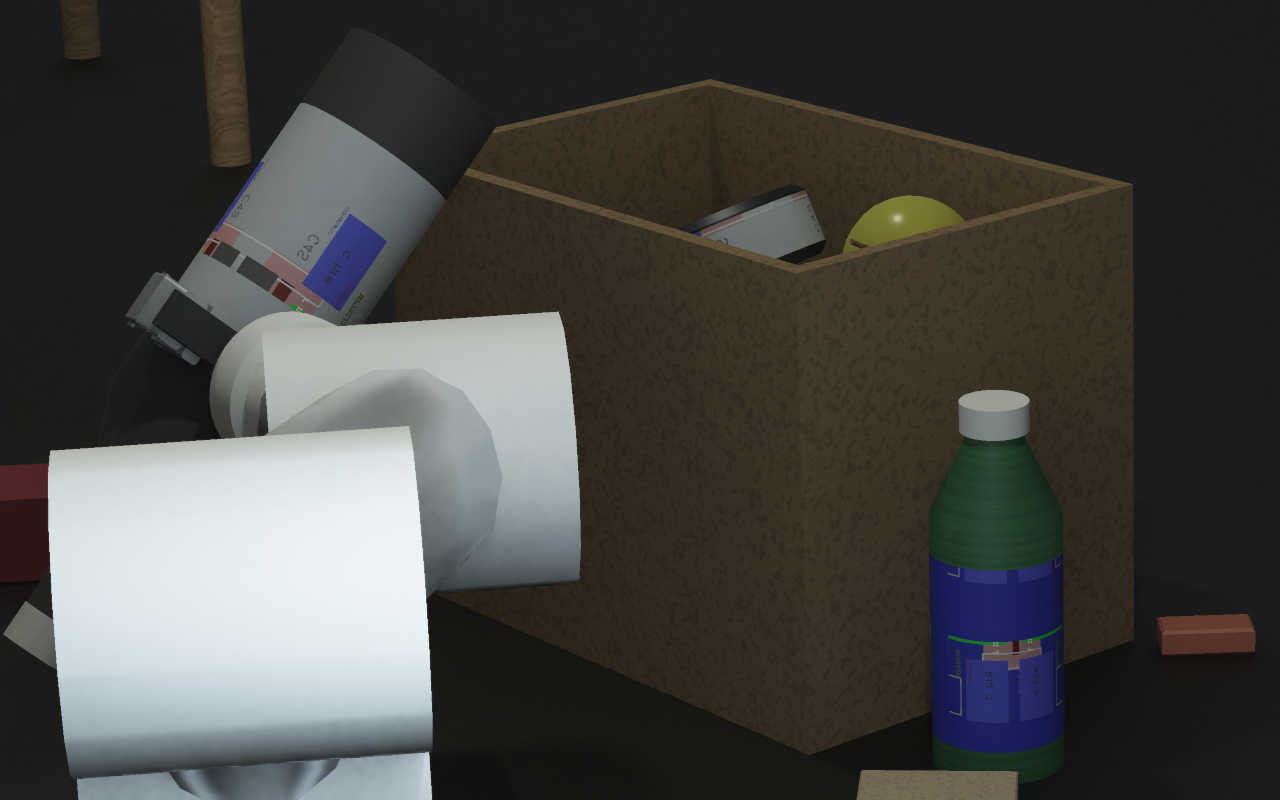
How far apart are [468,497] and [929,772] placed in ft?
1.04

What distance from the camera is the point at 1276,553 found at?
203.2 centimetres

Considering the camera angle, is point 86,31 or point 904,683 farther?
point 86,31

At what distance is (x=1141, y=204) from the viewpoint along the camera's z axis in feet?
8.72

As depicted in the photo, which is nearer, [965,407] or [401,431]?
[401,431]

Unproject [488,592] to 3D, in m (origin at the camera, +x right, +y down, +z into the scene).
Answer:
(-0.073, 0.093, 1.985)

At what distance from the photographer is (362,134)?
1758mm

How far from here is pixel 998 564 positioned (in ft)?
5.71

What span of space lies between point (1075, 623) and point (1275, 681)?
9.5 cm

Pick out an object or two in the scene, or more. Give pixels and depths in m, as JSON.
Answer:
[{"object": "block", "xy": [1205, 635], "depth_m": 1.903}]

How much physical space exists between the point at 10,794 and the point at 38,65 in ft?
4.71

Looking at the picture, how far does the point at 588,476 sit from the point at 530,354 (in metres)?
0.33

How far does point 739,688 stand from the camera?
6.043 feet

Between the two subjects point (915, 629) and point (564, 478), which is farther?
point (915, 629)

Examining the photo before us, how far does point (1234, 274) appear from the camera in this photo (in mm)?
2498

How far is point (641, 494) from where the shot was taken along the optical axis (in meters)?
1.87

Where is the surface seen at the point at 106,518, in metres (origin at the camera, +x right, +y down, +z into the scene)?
(-0.166, 0.037, 1.284)

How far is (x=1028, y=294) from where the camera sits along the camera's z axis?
183.5 centimetres
